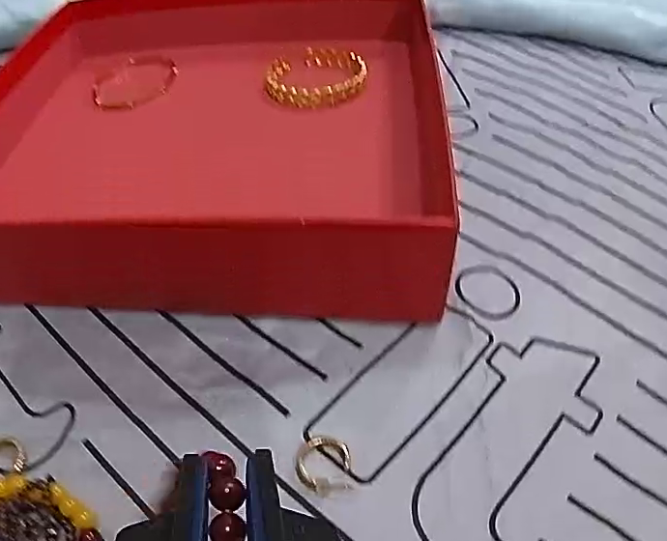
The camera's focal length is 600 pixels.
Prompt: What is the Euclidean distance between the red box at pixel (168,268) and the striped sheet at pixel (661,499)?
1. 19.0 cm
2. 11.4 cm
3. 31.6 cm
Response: 1. 19.0 cm

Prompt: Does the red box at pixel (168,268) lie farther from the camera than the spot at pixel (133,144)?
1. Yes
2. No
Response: 2. No

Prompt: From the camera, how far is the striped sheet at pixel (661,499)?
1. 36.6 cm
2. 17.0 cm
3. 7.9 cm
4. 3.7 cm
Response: 2. 17.0 cm

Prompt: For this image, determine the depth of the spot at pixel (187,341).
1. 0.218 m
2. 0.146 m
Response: 1. 0.218 m

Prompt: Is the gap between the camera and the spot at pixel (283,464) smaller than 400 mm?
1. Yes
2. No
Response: 1. Yes

